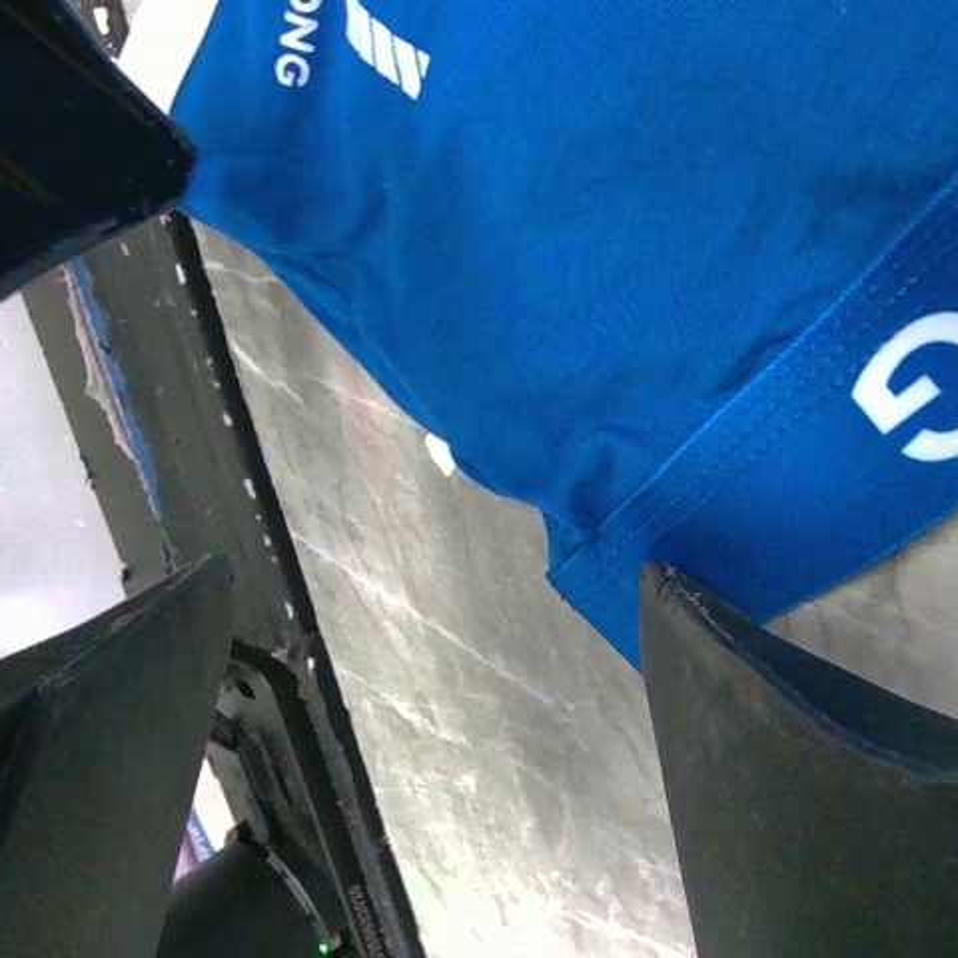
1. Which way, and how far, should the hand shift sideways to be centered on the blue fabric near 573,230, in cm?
2.3 centimetres right
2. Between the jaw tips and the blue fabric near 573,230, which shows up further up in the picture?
the blue fabric near 573,230
